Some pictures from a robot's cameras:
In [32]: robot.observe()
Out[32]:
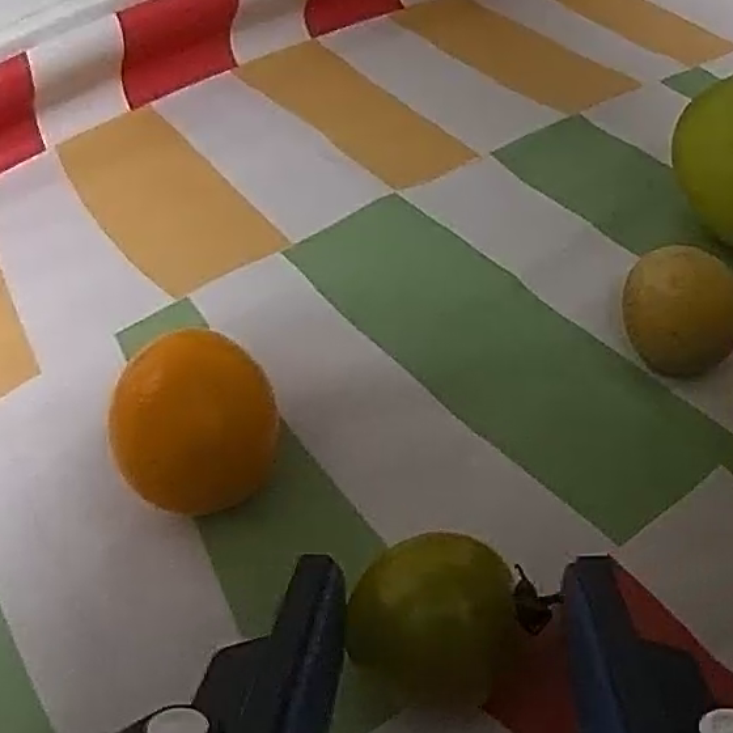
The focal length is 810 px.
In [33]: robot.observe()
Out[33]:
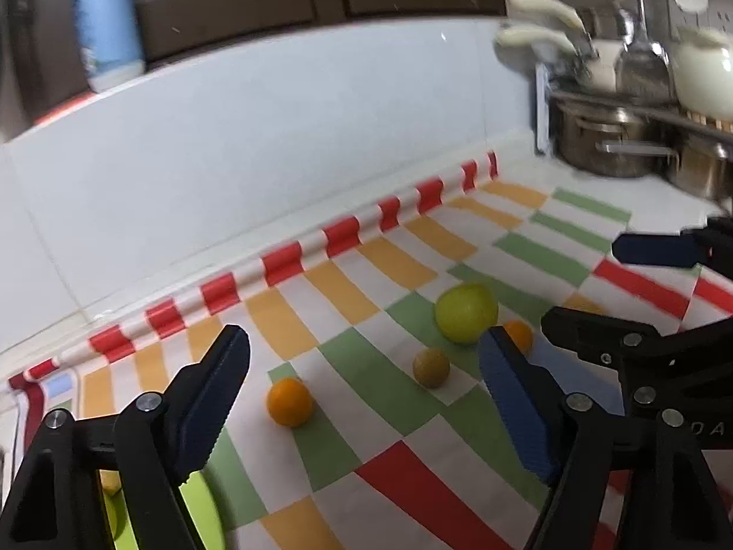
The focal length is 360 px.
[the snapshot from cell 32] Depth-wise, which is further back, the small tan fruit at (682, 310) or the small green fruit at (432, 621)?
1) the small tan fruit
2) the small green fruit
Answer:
1)
